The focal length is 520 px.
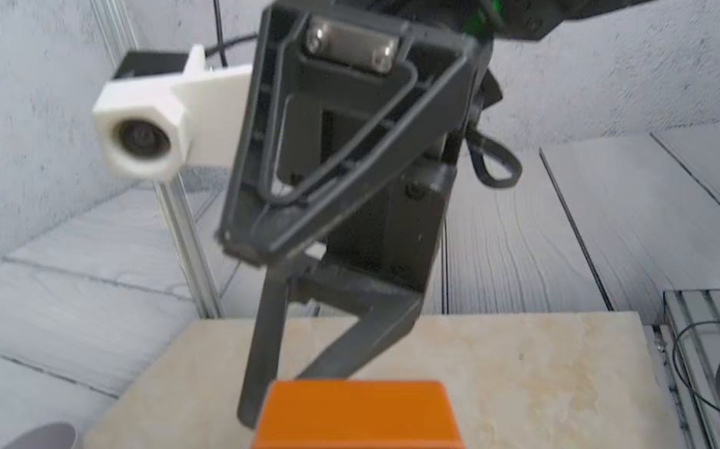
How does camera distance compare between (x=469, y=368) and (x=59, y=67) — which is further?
(x=59, y=67)

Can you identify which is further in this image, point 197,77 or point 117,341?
point 117,341

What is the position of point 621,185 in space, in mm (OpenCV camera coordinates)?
(328, -49, 662)

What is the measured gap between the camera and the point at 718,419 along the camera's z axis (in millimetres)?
506

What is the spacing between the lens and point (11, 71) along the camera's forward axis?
2.181 feet

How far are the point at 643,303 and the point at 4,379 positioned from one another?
0.81m

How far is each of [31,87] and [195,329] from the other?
16.49 inches

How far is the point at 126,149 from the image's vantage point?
20.1 centimetres

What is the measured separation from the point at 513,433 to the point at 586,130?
348 mm

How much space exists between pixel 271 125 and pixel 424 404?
7.5 centimetres

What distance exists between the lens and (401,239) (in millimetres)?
201

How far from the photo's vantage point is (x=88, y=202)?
0.78 metres

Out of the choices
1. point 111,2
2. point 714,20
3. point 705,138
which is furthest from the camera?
point 111,2

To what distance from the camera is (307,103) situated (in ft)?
0.55

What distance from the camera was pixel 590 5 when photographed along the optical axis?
9.54 inches

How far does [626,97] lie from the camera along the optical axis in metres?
0.62

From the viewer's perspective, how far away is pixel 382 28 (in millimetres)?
147

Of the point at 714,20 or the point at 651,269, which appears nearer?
the point at 714,20

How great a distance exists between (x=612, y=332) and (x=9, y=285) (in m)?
0.76

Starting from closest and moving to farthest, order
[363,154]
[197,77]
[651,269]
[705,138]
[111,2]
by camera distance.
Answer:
[363,154], [197,77], [705,138], [651,269], [111,2]

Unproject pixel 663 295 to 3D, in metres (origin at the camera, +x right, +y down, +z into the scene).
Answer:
(0.381, 0.079, 0.677)

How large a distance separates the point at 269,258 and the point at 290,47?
63 mm

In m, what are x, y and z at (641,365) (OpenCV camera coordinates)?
(0.300, 0.138, 0.581)
